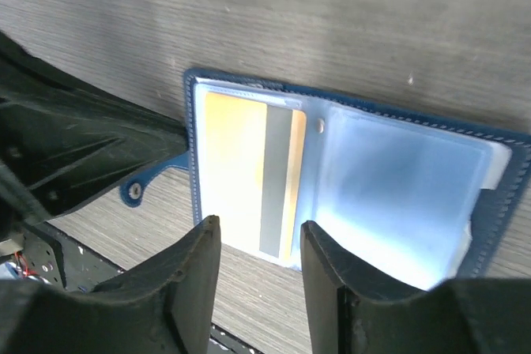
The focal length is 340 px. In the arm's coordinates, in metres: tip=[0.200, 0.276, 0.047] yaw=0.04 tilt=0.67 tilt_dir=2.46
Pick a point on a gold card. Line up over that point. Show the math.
Gold card: pixel (254, 139)
Going straight down, the gripper lands at: (291, 199)
Error right in the picture ~ -0.020 m
Error up in the picture ~ 0.029 m
Picture right, in the arm's axes = (cos(yaw), sin(yaw)) = (cos(0.04), sin(0.04)) = (0.999, 0.040)
Picture up, in the arm's axes = (-sin(yaw), cos(yaw)) = (-0.040, 0.999)
Move = error right * picture right + error up * picture up = -0.020 * (0.999, 0.040) + 0.029 * (-0.040, 0.999) = (-0.021, 0.028) m
Target = tip + move = (0.200, 0.276) + (-0.021, 0.028) = (0.179, 0.304) m
Length of the move = sqrt((-0.021)**2 + 0.028**2) = 0.035 m
Lined up already (within 0.02 m)? 0.035 >= 0.02, so no
